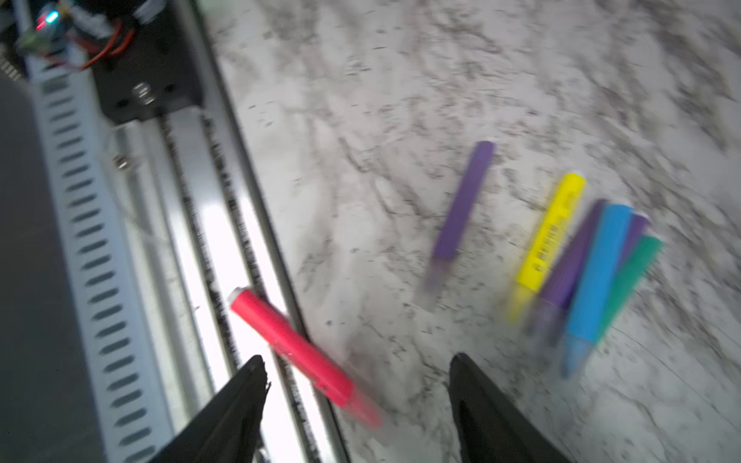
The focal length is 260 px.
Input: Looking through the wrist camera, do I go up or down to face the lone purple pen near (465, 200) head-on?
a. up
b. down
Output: a
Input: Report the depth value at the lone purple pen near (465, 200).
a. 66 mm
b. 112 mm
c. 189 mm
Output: c
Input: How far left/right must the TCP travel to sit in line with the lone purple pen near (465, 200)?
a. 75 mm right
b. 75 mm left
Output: a
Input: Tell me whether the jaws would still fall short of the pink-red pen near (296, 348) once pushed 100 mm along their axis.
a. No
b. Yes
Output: a
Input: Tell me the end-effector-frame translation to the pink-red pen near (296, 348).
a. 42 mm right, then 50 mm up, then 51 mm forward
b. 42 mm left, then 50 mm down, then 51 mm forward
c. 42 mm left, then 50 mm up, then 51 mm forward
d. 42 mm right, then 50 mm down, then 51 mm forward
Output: b
